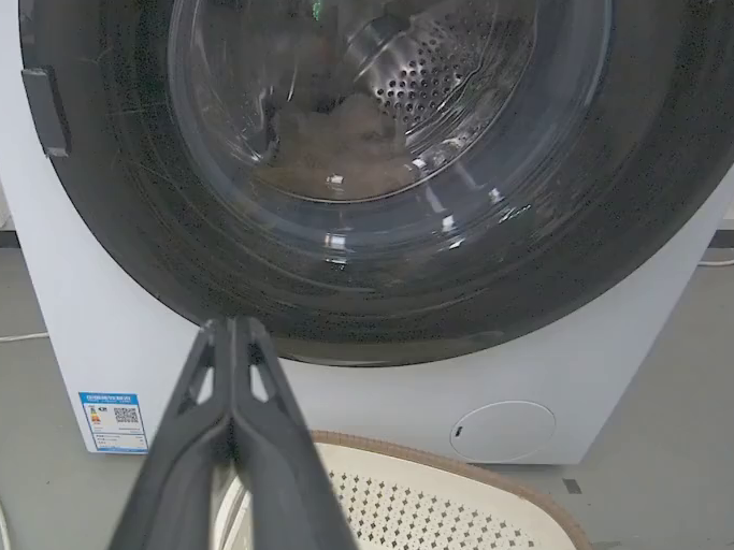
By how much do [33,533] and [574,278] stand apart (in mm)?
624

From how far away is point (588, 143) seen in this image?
1.389 feet

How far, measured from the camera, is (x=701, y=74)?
0.38 metres

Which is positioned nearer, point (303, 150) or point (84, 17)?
point (84, 17)

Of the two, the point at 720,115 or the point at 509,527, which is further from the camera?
the point at 509,527

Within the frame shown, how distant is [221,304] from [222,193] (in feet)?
0.32

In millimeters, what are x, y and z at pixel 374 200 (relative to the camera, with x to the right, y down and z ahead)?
(5, -66, 490)

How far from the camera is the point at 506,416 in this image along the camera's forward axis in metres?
0.63

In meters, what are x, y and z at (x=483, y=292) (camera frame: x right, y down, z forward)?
(0.091, 0.015, 0.460)

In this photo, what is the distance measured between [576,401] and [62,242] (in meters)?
0.56

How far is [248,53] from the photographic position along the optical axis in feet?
1.33

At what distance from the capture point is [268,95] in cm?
43.0

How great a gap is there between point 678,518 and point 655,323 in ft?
0.94

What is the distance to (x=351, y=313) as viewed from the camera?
46.7 cm

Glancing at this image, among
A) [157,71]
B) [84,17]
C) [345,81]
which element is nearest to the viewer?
[84,17]

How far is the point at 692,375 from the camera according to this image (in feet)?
2.98

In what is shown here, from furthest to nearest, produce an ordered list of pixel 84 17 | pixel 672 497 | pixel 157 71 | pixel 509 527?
pixel 672 497 > pixel 509 527 > pixel 157 71 > pixel 84 17

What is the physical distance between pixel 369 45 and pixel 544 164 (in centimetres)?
16.3

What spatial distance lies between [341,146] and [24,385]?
621mm

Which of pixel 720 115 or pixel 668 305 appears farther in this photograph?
pixel 668 305

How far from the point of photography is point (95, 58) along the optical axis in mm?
336

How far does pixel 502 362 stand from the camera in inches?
22.84

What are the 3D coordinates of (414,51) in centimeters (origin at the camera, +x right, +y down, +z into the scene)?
(3.4, -17.2, 43.1)
